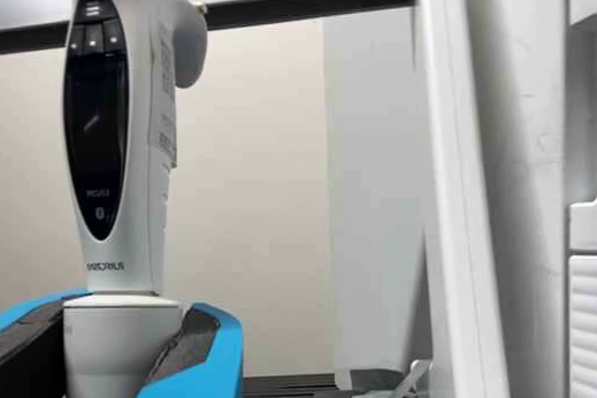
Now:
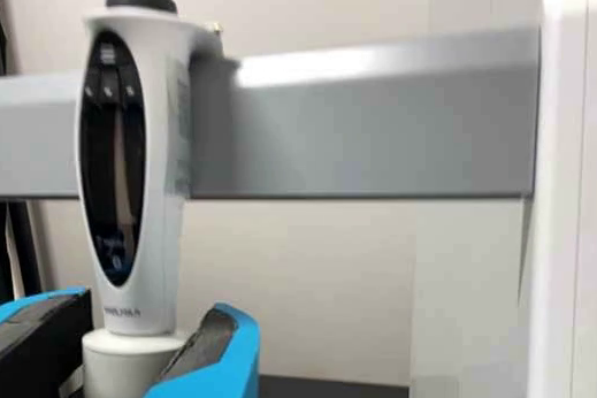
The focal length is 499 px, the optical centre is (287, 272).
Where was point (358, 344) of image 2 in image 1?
[278, 355]
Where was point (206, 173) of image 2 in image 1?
out of view
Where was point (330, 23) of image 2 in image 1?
[238, 71]
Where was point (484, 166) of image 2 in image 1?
out of view
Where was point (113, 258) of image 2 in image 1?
moved
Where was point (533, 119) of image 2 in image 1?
out of view
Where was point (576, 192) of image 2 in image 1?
out of view
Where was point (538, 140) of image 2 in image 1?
out of view
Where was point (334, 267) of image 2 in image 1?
[252, 283]
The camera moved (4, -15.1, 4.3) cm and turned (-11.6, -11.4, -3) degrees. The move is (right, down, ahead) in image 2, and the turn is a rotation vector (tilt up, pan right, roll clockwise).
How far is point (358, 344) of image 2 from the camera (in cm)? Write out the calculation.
Same point in image 1: (278, 355)
Lens distortion: small
Without the rotation = (278, 355) rotated by (11.6, 11.4, 3) degrees = (376, 255)
Disparity in y = 255 - 344 = -89 px
Pixels from centre = 255 - 272 = -17 px
Depth = (focal length * move down - pixels from centre * move ahead) / disparity = (499 * (-15.1) - (-17) * 4.3) / (-89) = (-7534.9 - (-73.1)) / (-89) = -7461.8 / (-89) = 83.8 cm
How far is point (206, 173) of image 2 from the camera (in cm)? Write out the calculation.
Same point in image 1: out of view, so can't triangulate
Depth by eye ~ 17.3 cm
